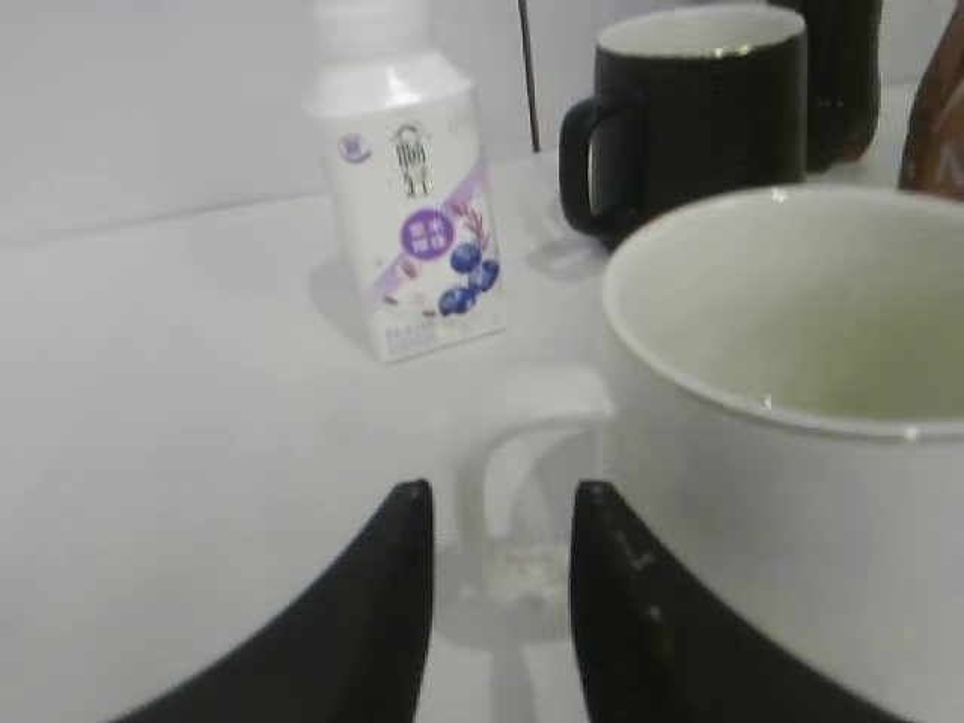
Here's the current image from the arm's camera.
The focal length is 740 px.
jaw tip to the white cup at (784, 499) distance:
4.4 centimeters
